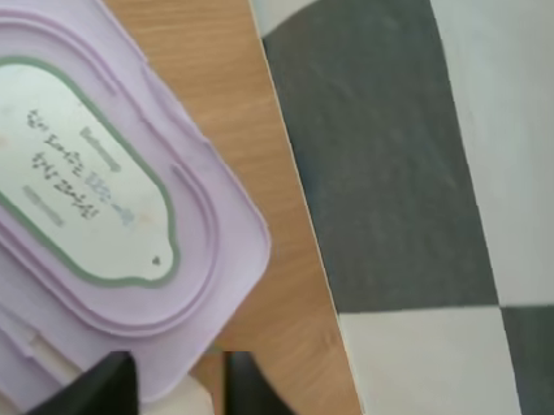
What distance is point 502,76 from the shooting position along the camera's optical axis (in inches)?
7.93

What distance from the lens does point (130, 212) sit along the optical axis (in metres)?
0.132

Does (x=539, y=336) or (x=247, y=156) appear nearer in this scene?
(x=539, y=336)

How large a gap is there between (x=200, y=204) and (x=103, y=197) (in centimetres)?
2.9

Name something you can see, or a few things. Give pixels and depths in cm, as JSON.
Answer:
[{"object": "lid", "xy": [55, 168], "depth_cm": 12.1}]

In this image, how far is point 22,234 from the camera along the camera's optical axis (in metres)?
0.114

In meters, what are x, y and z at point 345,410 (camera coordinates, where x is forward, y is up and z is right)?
(0.265, -0.108, 0.036)

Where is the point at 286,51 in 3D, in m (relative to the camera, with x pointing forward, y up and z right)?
(0.263, 0.080, 0.004)

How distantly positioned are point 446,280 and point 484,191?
0.044m

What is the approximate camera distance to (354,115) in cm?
24.8

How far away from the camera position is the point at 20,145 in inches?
4.56

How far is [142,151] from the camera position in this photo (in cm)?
13.7

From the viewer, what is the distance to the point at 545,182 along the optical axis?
0.638ft

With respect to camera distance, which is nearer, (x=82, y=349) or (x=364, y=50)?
(x=82, y=349)

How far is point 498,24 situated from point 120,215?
16.0 centimetres

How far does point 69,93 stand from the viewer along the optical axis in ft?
0.411

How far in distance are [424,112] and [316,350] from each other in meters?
0.127

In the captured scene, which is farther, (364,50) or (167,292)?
(364,50)
